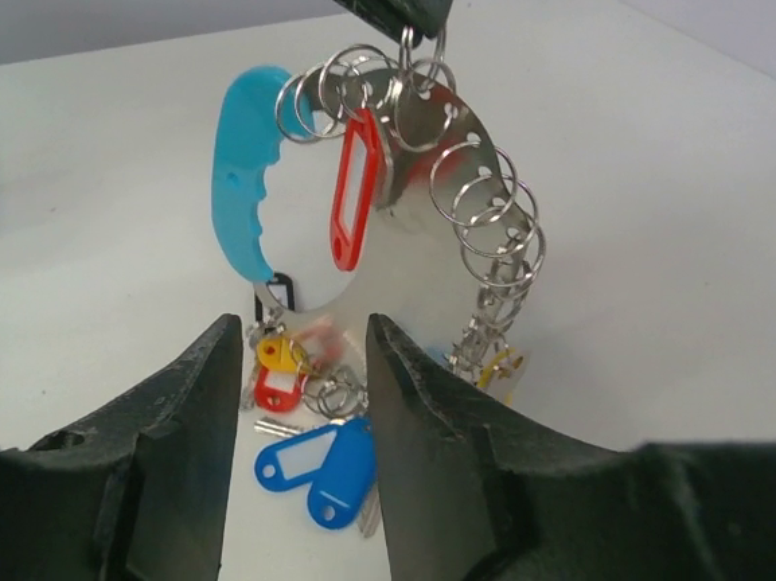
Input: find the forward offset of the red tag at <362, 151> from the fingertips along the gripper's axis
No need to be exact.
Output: 4 centimetres.
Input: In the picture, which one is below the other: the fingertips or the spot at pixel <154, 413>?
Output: The spot at pixel <154, 413>.
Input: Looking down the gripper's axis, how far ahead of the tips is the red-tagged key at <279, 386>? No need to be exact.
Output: 5 centimetres.
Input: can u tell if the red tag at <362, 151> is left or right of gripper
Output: Right.
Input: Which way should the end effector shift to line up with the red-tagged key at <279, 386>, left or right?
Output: Left.
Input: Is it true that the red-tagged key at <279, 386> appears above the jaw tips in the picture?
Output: No.
